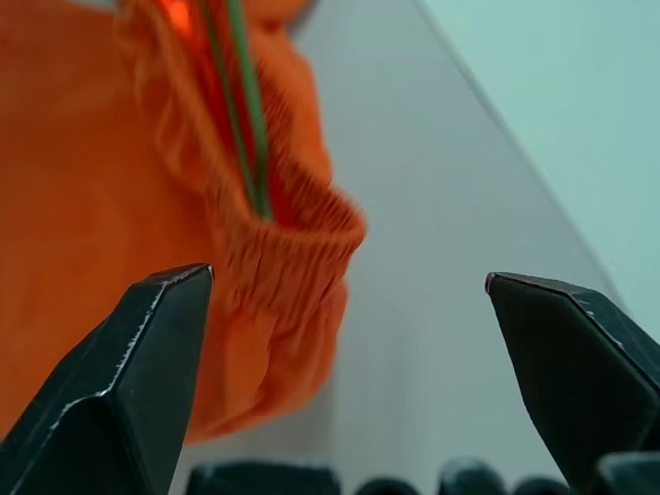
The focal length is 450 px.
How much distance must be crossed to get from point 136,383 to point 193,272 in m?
0.03

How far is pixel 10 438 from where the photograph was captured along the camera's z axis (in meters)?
0.05

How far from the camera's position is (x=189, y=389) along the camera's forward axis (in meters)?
0.08

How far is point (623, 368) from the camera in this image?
0.06 meters

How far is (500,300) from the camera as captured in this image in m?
0.10

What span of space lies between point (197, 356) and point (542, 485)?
0.07m

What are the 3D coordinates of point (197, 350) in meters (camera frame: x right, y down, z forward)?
(-0.027, 0.021, 0.091)

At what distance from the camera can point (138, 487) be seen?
0.207ft

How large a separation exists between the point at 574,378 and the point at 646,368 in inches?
0.51

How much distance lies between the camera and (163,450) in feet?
0.23

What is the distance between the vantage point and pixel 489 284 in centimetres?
10.7

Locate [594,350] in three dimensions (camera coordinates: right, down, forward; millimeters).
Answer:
(40, 15, 67)

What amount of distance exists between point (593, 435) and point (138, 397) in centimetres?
6.8

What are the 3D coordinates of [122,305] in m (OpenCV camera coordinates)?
(-0.033, 0.009, 0.070)

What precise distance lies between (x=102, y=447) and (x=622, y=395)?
71 mm

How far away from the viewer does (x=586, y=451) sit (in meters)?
0.07

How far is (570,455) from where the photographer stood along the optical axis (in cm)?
7.4
